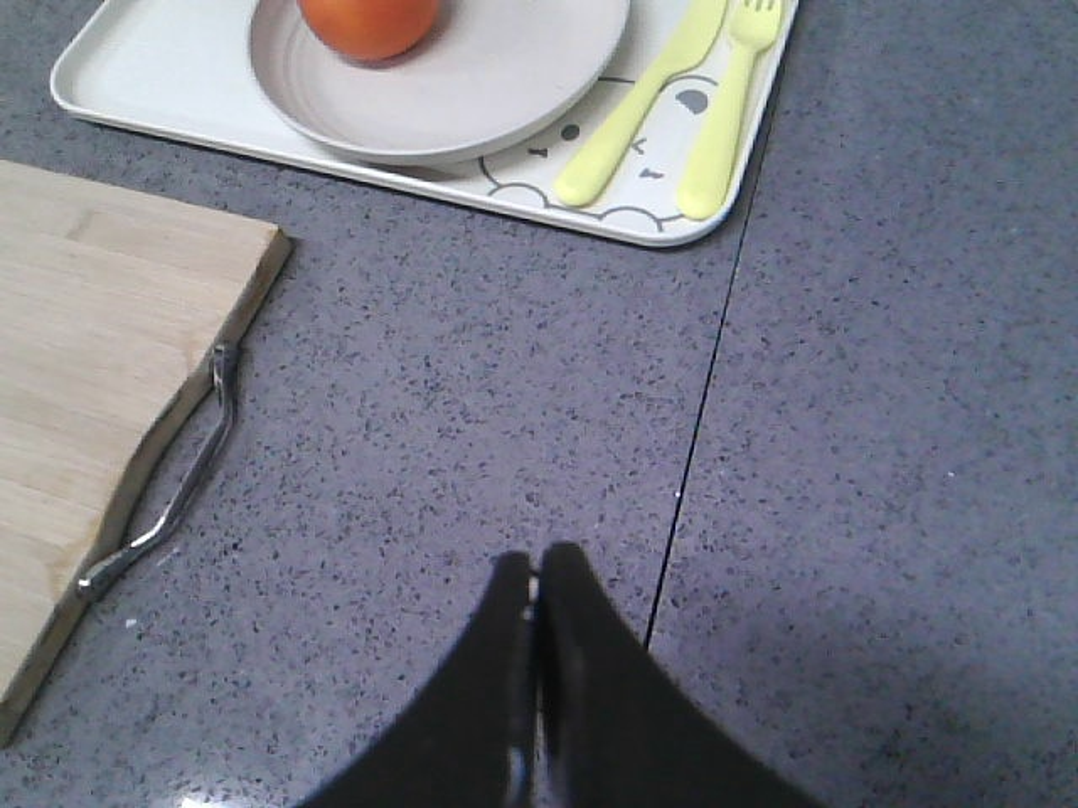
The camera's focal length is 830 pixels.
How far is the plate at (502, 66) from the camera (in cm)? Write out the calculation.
Physical size ≈ 17.0 cm
Edges: (258, 82), (593, 82)
Size in the image = 593 - 258 = 335 px
Depth = focal length × physical size / size in the image = 830 × 17.0 / 335 = 42.1 cm
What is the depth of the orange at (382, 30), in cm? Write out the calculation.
Physical size ≈ 5.7 cm
Edges: (314, 30), (428, 30)
Size in the image = 428 - 314 = 114 px
Depth = focal length × physical size / size in the image = 830 × 5.7 / 114 = 41.5 cm
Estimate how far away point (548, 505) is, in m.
0.327
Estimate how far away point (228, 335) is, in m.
0.368
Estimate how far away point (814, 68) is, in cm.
42.1
